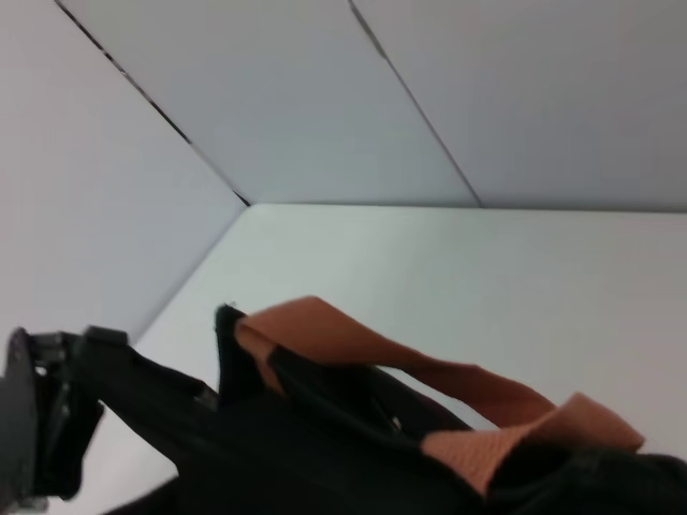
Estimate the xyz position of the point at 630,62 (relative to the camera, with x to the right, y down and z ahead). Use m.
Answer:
(0.161, -0.113, 0.378)

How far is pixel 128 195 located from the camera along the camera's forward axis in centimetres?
81.2

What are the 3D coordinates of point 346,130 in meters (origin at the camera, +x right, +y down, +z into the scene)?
(-0.004, -0.121, 0.611)

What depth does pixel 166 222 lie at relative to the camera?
84.7 centimetres

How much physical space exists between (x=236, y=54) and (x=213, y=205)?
1.029 ft

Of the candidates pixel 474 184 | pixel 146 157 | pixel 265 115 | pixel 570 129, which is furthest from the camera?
pixel 146 157

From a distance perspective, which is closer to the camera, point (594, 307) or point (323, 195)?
point (594, 307)

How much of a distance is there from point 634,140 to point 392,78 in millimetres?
186

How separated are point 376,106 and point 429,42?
0.11 metres

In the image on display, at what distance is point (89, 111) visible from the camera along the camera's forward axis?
2.526ft

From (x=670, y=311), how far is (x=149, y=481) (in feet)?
1.57

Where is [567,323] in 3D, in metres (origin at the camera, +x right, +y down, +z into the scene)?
(0.148, 0.044, 0.448)

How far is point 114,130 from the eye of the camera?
792mm

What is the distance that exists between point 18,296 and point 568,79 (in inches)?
24.70

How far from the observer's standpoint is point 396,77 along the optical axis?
1.663ft

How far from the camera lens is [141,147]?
0.81 meters

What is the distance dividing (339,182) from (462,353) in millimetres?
288

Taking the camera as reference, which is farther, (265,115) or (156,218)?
(156,218)

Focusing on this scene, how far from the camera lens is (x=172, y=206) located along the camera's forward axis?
2.791 feet

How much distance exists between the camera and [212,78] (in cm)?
67.7

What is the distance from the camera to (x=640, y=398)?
14.99 inches

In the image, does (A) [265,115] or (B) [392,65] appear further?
(A) [265,115]

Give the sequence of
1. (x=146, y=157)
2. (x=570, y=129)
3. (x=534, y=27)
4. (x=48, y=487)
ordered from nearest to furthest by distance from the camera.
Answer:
(x=48, y=487) < (x=534, y=27) < (x=570, y=129) < (x=146, y=157)
